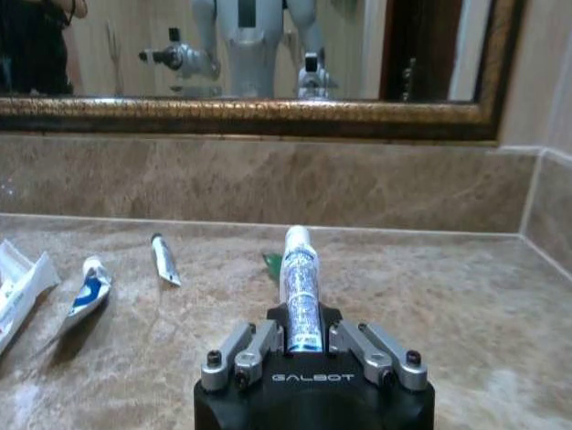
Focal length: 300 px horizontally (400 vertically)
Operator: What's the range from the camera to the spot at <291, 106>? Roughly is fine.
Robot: Around 17 inches.
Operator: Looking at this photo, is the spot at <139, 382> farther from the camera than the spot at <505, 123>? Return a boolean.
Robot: False
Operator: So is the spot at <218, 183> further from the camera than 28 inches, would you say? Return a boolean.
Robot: False
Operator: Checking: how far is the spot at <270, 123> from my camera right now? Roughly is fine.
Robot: Around 18 inches.
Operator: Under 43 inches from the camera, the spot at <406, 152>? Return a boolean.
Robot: True
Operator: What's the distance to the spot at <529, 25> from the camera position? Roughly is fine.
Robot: Around 16 inches.
